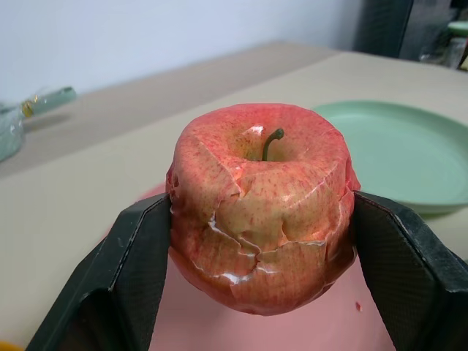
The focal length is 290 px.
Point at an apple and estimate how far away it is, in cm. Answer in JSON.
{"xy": [260, 204], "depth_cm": 7.5}
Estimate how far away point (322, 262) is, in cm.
8.0
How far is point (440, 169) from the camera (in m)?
0.271
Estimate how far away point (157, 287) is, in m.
0.079
